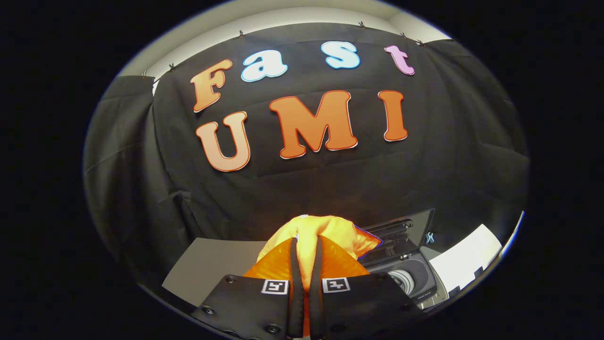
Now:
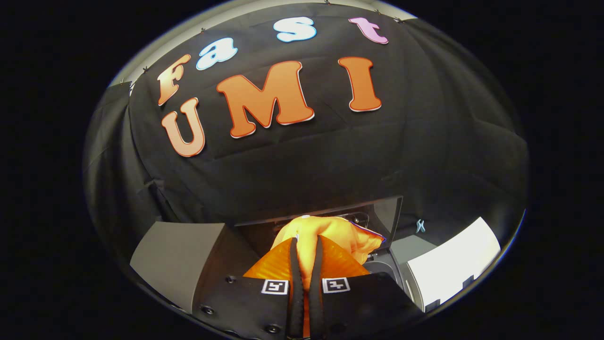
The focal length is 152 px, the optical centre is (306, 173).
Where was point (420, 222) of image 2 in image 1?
[429, 234]
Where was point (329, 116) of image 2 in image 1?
[367, 144]
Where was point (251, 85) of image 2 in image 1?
[305, 109]
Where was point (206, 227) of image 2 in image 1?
hidden
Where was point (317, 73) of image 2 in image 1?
[361, 104]
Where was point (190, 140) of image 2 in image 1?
[232, 154]
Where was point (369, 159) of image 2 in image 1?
[394, 181]
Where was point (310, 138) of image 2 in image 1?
[351, 163]
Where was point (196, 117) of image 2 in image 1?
[243, 132]
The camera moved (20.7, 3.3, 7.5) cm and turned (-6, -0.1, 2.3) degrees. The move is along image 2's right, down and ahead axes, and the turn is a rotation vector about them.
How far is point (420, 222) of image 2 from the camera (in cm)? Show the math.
In image 1: (429, 234)
Lens distortion: too large to triangulate
Depth by eye ≈ 98.8 cm
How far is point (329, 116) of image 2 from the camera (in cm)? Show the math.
In image 1: (367, 144)
Lens distortion: too large to triangulate
Depth by eye ≈ 60.5 cm
